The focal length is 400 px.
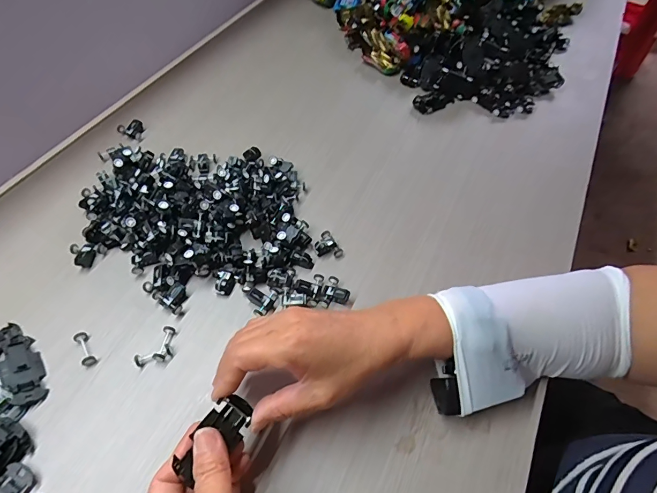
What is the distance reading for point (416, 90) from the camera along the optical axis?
60.7 cm

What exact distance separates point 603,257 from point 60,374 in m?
1.528

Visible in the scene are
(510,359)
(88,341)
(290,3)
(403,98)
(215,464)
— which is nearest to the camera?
(215,464)

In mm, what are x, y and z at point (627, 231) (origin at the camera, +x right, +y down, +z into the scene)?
(1004, -50, 1351)

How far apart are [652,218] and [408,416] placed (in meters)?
1.511

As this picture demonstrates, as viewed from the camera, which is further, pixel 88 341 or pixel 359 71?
pixel 359 71

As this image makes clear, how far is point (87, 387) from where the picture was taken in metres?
0.349

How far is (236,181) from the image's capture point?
0.460 m

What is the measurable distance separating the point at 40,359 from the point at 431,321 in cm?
34.3

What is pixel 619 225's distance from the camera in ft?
4.429

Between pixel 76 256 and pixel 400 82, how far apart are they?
0.500m

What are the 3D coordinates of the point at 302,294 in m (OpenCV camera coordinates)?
(-0.025, 0.047, 0.391)

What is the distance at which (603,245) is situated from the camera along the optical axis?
1.340 meters

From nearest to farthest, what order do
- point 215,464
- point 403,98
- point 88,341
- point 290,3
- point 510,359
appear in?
1. point 215,464
2. point 510,359
3. point 88,341
4. point 403,98
5. point 290,3

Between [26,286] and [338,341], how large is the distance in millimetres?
335

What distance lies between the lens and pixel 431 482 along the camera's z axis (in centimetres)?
32.0

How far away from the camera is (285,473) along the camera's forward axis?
1.048 ft

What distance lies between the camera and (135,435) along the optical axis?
0.333 meters

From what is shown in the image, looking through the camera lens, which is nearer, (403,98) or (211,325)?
(211,325)

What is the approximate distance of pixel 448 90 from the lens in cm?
59.0

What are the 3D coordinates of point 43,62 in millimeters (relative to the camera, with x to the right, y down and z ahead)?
(-786, -507, 1107)

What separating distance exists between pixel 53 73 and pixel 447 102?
1.117 meters

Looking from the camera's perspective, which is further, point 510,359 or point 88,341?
point 88,341
